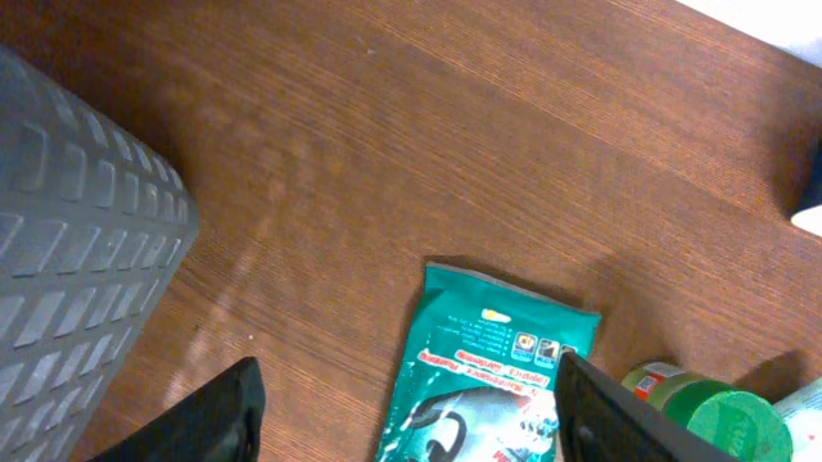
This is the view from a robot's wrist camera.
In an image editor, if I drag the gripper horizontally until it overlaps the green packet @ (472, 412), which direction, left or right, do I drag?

right

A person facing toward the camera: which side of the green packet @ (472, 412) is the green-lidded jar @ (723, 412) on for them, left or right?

left

